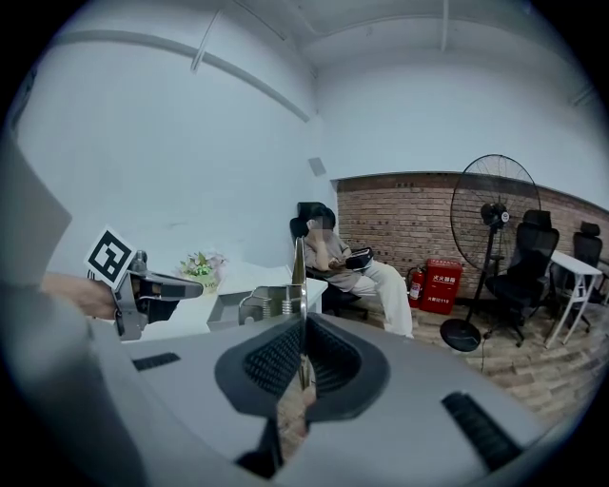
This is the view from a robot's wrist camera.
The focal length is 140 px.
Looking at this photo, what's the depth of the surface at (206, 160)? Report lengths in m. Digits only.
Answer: 0.641
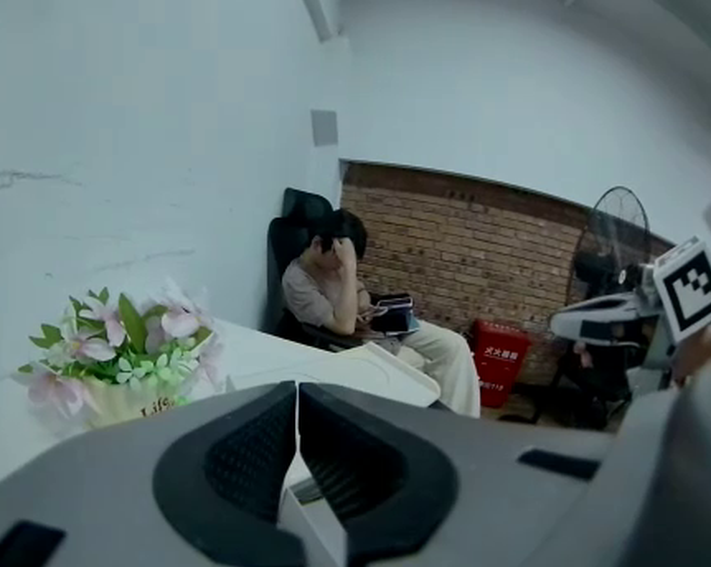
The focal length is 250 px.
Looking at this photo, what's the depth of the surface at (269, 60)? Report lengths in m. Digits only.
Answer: 0.677
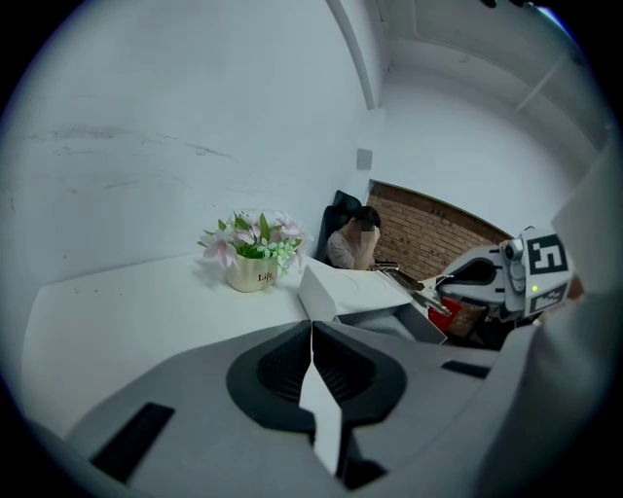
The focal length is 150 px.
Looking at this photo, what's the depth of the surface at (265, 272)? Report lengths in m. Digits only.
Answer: 0.313
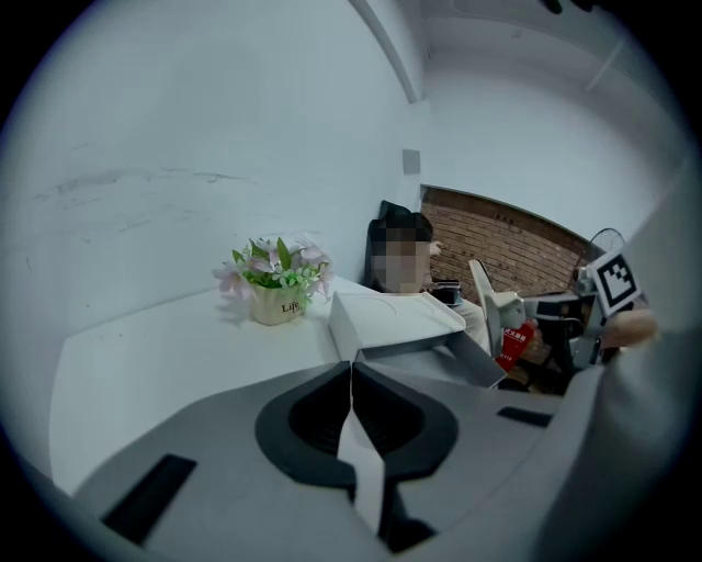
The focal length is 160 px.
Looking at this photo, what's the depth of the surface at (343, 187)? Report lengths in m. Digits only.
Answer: 0.717
